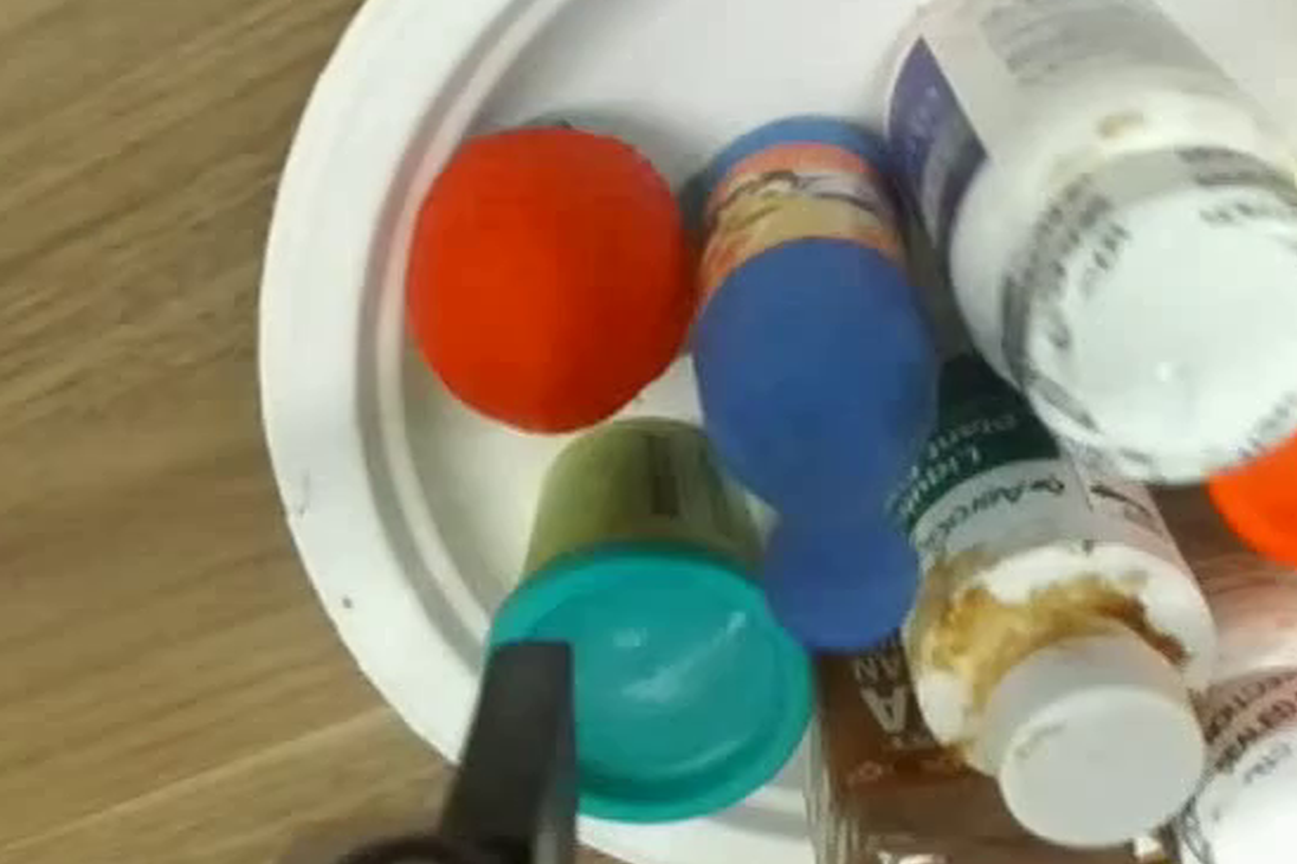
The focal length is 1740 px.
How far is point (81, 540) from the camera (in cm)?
30.8
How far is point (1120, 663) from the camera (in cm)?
21.8
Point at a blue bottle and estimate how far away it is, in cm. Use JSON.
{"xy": [824, 339], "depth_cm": 22.3}
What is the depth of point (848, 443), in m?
0.222
